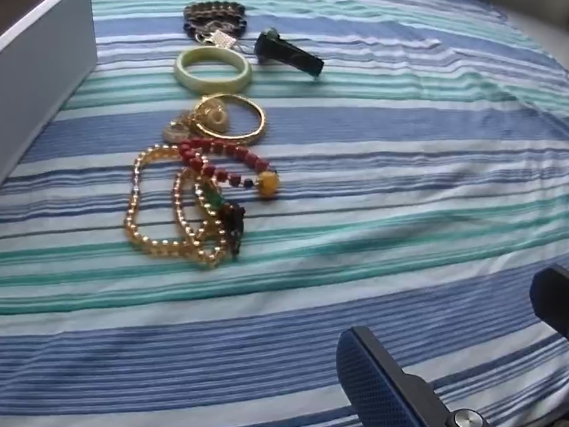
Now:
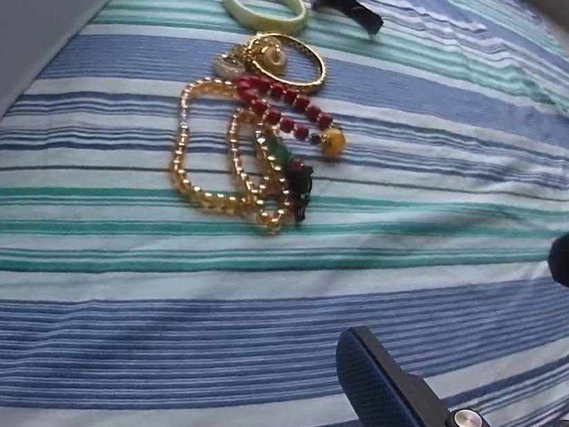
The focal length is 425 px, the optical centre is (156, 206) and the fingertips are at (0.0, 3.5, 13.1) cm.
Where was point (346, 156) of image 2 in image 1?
[281, 193]
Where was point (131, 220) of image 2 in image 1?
[94, 269]
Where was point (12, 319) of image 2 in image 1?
[4, 351]
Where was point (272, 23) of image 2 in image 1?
[217, 85]
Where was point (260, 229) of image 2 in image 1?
[200, 265]
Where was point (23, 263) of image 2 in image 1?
[12, 308]
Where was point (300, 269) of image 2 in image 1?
[236, 294]
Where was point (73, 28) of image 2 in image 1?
[47, 117]
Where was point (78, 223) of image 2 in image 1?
[52, 275]
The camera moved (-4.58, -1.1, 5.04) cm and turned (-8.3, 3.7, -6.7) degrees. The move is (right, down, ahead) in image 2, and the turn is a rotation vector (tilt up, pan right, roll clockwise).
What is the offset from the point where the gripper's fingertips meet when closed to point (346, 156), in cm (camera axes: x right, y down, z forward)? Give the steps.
Match in image 1: (281, 193)
Lens distortion: too large to triangulate
Depth ≈ 25.0 cm
Right of the camera ≈ 12.1 cm
Down from the camera ≈ -3.2 cm
From the fingertips = (right, down, depth) - fingertips = (12.1, -3.2, 25.0) - (0.0, 3.5, 13.1) = (12.1, -6.7, 11.9) cm
Is that point where the fingertips would close? no
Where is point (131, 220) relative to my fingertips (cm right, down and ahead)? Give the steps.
Match in image 1: (94, 269)
Lens distortion: small
Without the rotation = (94, 269) rotated by (8.3, -3.7, 6.7) degrees = (63, 198)
Shift in x = 63 - 131 = -68 px
Pixels from centre = 63 - 156 = -93 px
Depth = (focal length · move right - pixels from centre · move ahead) / shift = (425 · (-4.58) - (-93) · 5.04) / (-68) = (-1946.5 - (-468.72)) / (-68) = -1477.78 / (-68) = 21.7 cm
Right of the camera = (x - centre x) · depth / focal length = (131 - 156) · 21.7 / 425 = -1.3 cm
Down from the camera = (y - centre y) · depth / focal length = (220 - 206) · 21.7 / 425 = 0.7 cm
From the fingertips = (right, down, depth) - fingertips = (-1.3, 0.7, 21.7) - (0.0, 3.5, 13.1) = (-1.3, -2.8, 8.6) cm
Is that point where the fingertips would close? no
